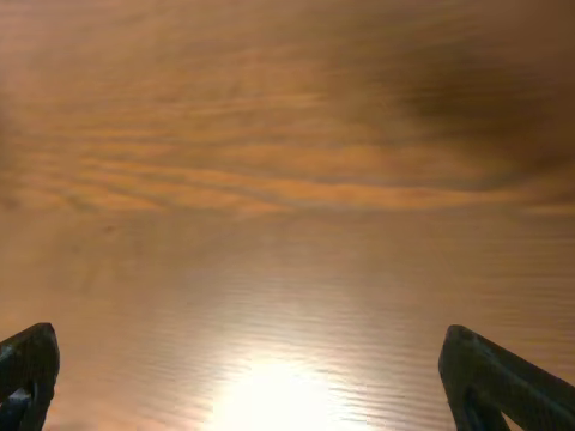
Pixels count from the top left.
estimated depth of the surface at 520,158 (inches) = 9.9
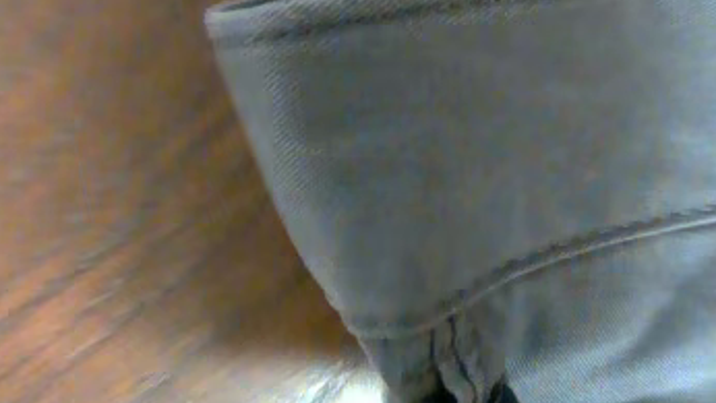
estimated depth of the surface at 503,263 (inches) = 4.2
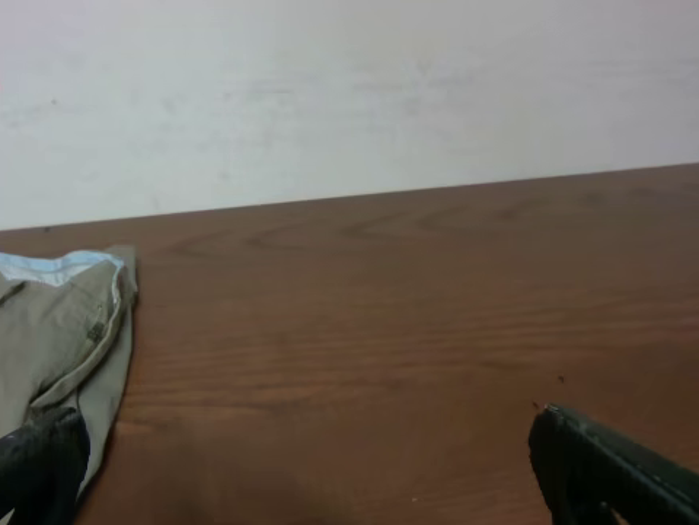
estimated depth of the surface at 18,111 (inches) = 19.4
